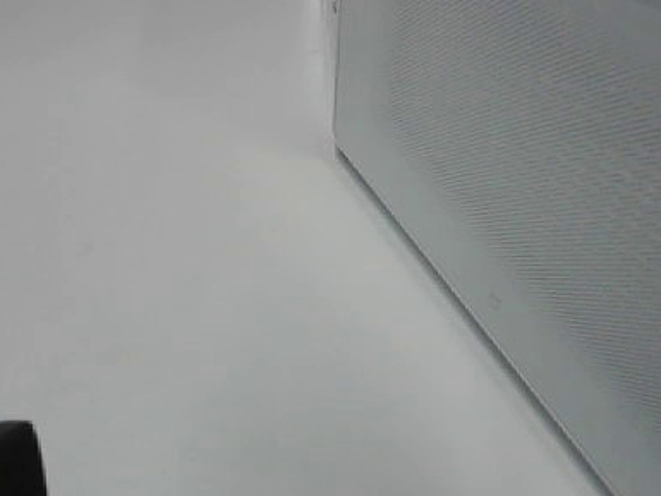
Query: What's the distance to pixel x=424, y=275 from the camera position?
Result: approx. 0.473 meters
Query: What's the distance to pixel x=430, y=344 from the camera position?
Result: approx. 0.444 meters
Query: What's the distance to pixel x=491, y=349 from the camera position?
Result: approx. 0.436 meters
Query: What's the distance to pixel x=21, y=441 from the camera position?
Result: approx. 0.115 meters
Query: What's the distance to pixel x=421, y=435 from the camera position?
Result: approx. 0.408 meters
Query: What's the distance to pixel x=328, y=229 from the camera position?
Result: approx. 0.499 meters
